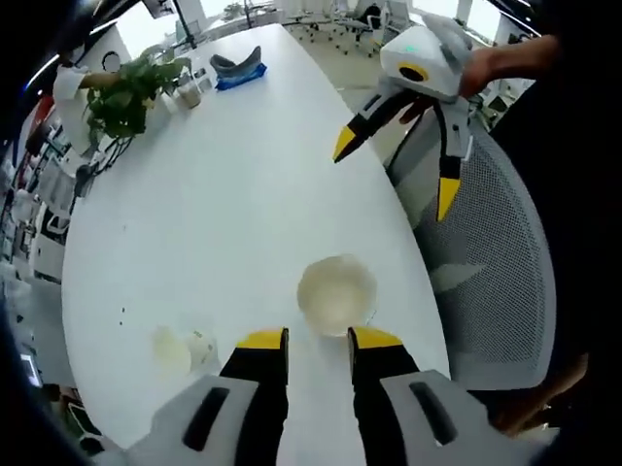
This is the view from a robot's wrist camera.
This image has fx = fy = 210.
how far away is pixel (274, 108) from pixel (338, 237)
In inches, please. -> Around 14 inches.
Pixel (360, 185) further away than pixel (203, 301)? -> Yes.
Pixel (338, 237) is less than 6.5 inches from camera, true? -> No.
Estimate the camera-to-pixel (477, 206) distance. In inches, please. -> Around 8 inches.
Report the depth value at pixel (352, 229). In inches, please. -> Around 12 inches.
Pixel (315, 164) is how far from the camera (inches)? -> Around 14 inches.
